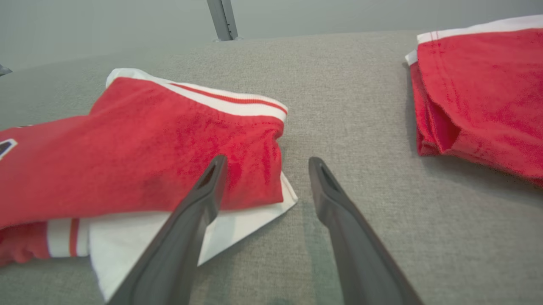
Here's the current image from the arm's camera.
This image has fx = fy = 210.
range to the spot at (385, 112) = 174 millimeters
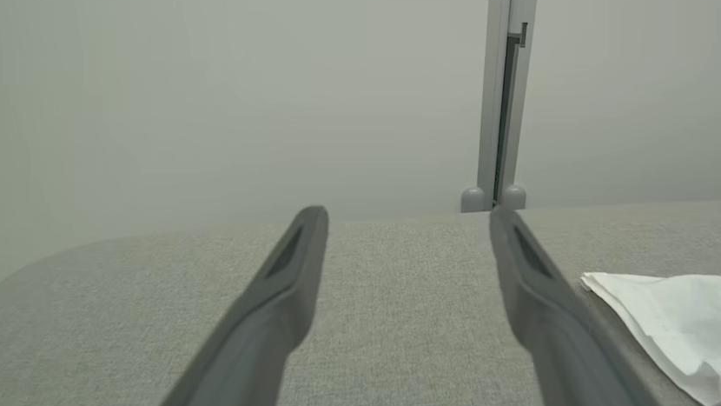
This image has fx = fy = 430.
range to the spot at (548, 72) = 592 millimeters
